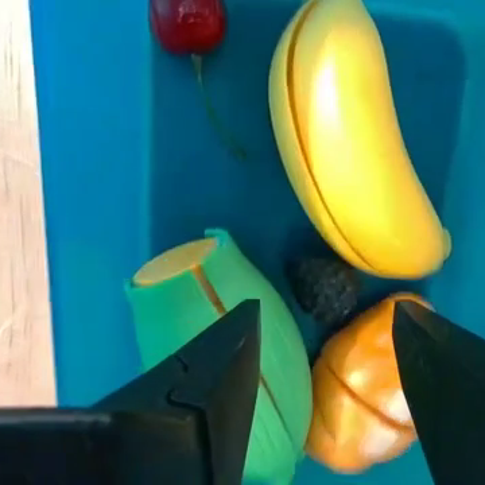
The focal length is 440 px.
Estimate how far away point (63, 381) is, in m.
0.160
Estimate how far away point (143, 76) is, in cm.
13.8
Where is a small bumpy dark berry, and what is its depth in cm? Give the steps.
Location: (324, 278)
Opposite edges: (323, 257), (323, 324)
Apparent span = 324 - 257 = 67 px
Physical span ≈ 2.4 cm
Depth = focal length × physical span / apparent span = 440 × 2.4 / 67 = 15.8 cm
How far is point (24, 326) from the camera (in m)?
0.153
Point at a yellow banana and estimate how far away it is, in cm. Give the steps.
Location: (350, 173)
Opposite edges: (284, 166), (398, 127)
Apparent span = √((398 - 284)² + (166 - 127)²) = 120 px
Physical span ≈ 3.4 cm
Depth = focal length × physical span / apparent span = 440 × 3.4 / 120 = 12.5 cm
